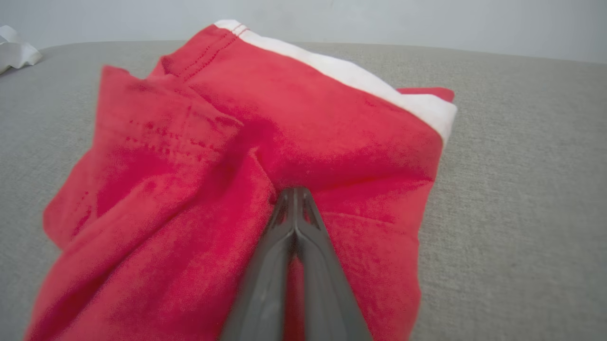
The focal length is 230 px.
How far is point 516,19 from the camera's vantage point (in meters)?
0.31

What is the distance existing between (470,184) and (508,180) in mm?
22

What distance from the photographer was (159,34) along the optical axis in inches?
19.08

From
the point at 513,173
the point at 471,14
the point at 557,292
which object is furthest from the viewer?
the point at 471,14

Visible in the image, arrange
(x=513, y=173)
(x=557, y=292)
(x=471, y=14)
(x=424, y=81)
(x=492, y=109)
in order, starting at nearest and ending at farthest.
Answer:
1. (x=557, y=292)
2. (x=513, y=173)
3. (x=492, y=109)
4. (x=424, y=81)
5. (x=471, y=14)

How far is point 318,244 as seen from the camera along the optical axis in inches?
2.91

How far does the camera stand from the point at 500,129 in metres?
0.15

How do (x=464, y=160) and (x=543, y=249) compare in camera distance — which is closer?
(x=543, y=249)

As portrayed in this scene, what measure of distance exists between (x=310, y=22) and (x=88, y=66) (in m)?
0.36

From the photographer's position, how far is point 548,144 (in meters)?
0.14

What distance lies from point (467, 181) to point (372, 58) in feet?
0.55

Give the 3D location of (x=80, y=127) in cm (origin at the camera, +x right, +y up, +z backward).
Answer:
(-21.6, 5.7, -21.1)

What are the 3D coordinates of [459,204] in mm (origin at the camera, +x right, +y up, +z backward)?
(81, -9, -120)

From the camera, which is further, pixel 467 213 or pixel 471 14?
pixel 471 14

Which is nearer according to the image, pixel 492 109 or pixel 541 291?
pixel 541 291

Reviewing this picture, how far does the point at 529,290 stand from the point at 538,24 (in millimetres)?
427

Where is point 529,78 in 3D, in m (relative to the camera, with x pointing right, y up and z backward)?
(0.195, 0.095, -0.190)

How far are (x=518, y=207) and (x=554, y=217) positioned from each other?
0.67 inches

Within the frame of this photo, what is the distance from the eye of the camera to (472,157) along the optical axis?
137 millimetres

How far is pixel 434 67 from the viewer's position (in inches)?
8.34

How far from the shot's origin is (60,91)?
27.8 centimetres

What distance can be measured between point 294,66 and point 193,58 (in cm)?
6.0

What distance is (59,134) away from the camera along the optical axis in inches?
8.23
